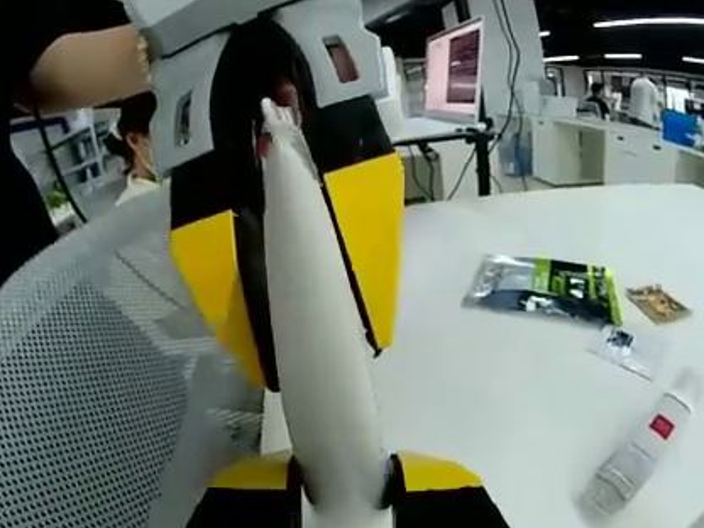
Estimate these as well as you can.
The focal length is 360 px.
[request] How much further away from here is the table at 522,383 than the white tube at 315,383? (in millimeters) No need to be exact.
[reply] 145 millimetres
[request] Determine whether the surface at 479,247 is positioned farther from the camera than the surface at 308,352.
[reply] yes
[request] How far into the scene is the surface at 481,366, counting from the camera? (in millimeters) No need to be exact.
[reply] 252 millimetres
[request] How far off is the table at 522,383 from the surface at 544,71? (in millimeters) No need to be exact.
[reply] 5010 millimetres
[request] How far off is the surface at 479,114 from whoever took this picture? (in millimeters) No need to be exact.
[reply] 664 millimetres
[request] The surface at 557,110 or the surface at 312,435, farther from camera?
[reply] the surface at 557,110
